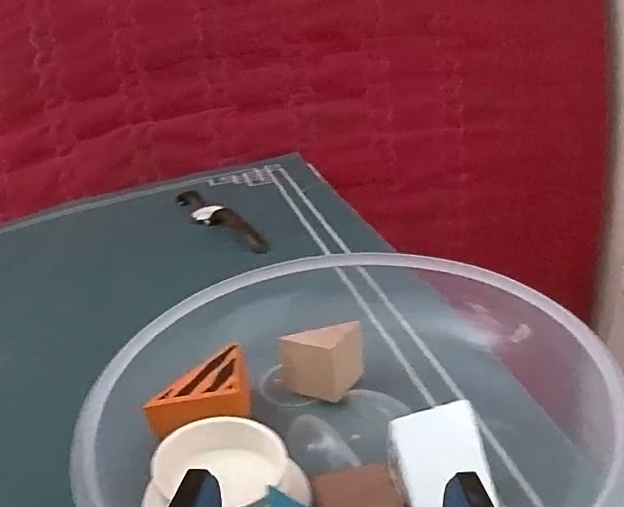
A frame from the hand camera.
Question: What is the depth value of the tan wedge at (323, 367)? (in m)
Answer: 0.232 m.

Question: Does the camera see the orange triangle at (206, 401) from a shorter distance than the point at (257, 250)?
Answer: Yes.

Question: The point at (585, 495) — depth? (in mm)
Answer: 157 mm.

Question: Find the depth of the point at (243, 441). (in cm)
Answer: 19.6 cm.

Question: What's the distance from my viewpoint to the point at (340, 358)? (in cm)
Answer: 23.4 cm.

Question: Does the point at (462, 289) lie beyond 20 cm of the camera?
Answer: Yes.

